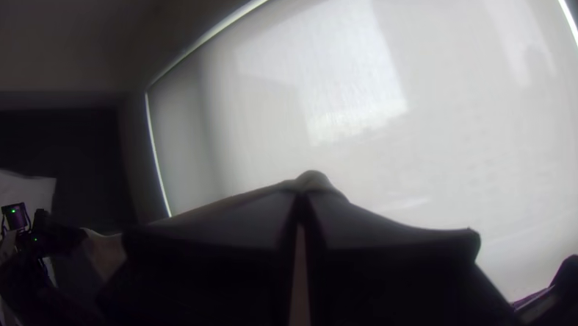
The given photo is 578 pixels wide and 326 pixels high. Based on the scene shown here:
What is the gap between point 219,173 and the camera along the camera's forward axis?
3.311ft

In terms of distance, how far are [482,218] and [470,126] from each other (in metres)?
0.262

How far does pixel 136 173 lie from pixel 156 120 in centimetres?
47.8

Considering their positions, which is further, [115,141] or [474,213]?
[115,141]

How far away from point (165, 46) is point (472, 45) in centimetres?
133.2

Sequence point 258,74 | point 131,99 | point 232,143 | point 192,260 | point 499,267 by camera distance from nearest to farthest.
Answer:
point 192,260 < point 499,267 < point 258,74 < point 232,143 < point 131,99

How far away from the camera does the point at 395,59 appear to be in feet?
1.962

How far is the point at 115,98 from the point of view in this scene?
140.0 centimetres

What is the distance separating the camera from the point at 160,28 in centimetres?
111.7

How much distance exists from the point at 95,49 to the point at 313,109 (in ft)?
4.671

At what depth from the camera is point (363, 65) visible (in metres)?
0.647

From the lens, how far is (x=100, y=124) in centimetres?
146.0

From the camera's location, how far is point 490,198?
0.523 metres

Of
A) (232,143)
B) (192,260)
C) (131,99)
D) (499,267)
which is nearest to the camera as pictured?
(192,260)

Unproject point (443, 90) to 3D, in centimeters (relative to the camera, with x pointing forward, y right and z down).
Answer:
(54.8, 40.1, -17.8)

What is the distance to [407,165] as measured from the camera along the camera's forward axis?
634mm

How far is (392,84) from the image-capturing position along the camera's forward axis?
617mm

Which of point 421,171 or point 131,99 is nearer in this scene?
point 421,171

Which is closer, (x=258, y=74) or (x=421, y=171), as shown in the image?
(x=421, y=171)

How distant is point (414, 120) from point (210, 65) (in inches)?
31.44

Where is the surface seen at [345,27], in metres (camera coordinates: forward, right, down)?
(0.650, 0.165, -0.393)

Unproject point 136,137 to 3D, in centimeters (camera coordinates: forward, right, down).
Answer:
(139.1, -96.7, -12.5)

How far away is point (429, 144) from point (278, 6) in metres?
0.658
